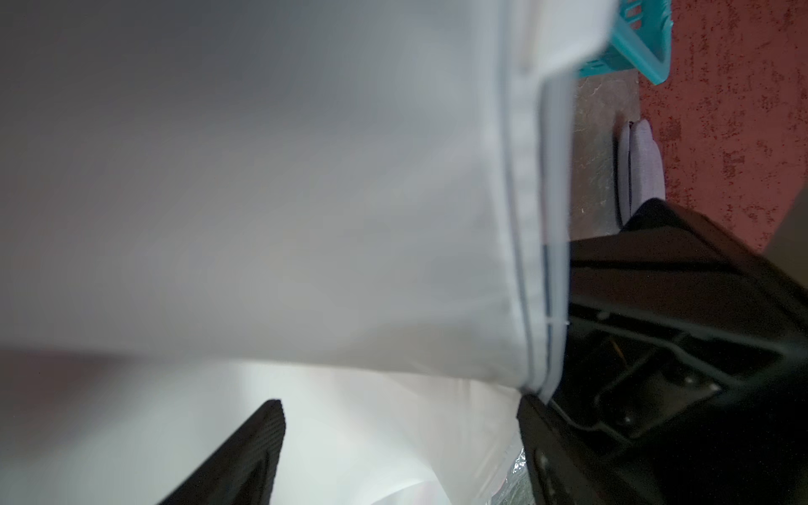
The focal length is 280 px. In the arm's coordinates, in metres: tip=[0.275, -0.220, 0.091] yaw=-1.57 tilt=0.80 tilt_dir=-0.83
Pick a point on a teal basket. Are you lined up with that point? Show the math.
Teal basket: pixel (638, 49)
Where the gripper would land if it went straight down: (316, 352)
Offset right in the image ≈ 0.158 m
Offset up in the image ≈ 0.167 m
Image right, in the arm's axes = (cos(yaw), sin(yaw)) = (cos(-1.57), sin(-1.57)) = (0.001, -1.000)
Image up, in the arm's axes = (-sin(yaw), cos(yaw)) = (1.000, 0.001)
Move = offset right · image right + offset up · image up = 0.158 · (0.001, -1.000) + 0.167 · (1.000, 0.001) = (0.167, -0.158) m
Target = tip + move = (0.275, -0.220) + (0.167, -0.158) = (0.442, -0.378) m
Length of the move = √(0.167² + (-0.158)²) = 0.230 m
Lined up (within 0.02 m)? 0.230 ≥ 0.02, so no
